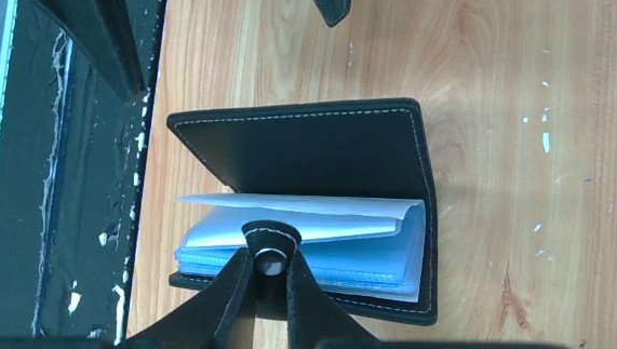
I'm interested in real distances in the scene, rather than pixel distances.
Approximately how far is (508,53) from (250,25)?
13.6 cm

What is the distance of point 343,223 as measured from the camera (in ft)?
0.524

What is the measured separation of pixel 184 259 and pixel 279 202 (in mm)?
48

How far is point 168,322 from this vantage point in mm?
85

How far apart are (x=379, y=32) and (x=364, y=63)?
17 millimetres

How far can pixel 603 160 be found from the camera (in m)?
0.204

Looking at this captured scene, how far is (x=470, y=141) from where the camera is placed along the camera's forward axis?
22.1 centimetres

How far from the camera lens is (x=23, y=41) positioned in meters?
0.313

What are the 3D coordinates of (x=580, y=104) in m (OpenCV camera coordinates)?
(0.119, -0.031, 0.209)

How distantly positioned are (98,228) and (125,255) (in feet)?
0.087

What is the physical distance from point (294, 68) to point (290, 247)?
0.468ft

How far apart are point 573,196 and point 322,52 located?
13.8 centimetres

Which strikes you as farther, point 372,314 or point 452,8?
point 452,8

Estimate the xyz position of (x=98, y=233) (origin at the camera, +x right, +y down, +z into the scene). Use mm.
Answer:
(-129, 37, 278)

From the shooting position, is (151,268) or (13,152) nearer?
(151,268)

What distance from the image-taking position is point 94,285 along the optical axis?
27.4 cm

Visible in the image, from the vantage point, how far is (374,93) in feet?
0.780

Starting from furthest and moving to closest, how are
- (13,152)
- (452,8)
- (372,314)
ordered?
(13,152), (452,8), (372,314)

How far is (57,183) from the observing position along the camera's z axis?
0.290 metres

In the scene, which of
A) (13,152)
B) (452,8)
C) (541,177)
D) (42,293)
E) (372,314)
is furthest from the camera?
(13,152)

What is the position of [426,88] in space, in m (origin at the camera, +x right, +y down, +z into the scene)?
(0.057, -0.042, 0.231)

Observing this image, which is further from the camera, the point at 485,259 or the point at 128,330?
the point at 128,330

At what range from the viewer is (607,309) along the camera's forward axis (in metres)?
0.195
